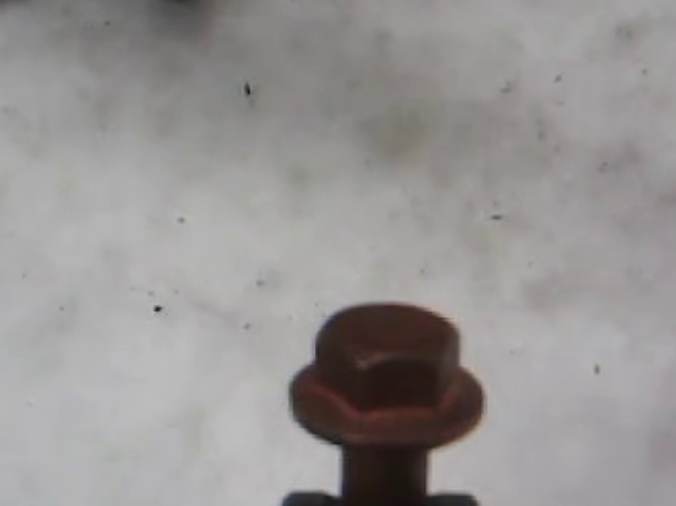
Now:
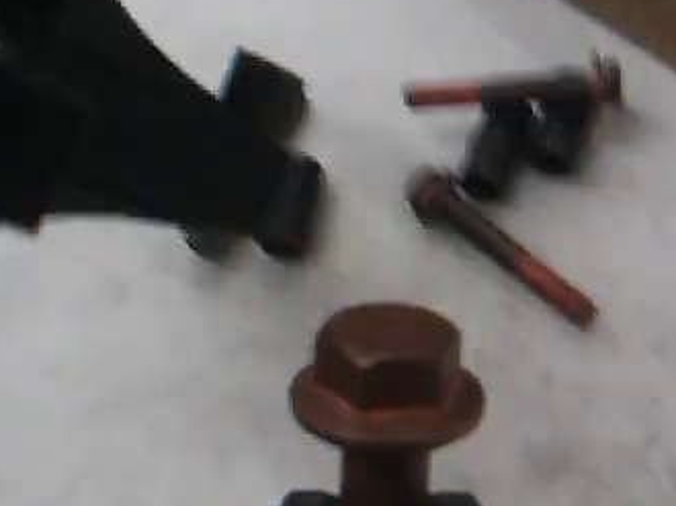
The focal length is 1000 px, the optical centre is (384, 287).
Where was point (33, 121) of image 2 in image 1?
moved
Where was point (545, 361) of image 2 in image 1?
[378, 16]
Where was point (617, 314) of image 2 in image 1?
out of view
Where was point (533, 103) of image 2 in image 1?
out of view
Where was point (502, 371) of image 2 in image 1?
[328, 41]
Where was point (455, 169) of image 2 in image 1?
out of view
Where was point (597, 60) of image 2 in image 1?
out of view
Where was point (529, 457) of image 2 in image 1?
[372, 134]
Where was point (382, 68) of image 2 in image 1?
out of view
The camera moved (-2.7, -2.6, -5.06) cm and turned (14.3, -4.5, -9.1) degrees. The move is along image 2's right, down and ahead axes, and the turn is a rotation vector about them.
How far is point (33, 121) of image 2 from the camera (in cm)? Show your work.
Same point in image 1: it moved, so can't triangulate
Estimated depth ≈ 18.4 cm
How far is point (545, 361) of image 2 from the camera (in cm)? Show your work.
Same point in image 1: (378, 16)
Lens distortion: small
Without the rotation = (378, 16) rotated by (-14.3, 4.5, 9.1) degrees = (478, 279)
Shift in y = 279 − 361 = -82 px
Pixels from centre = 279 − 287 = -8 px
Depth = (focal length × move down − pixels from centre × move ahead) / shift = (1000 × (-2.6) − (-8) × (-5.06)) / (-82) = (-2600 − 40.48) / (-82) = -2640.48 / (-82) = 32.2 cm
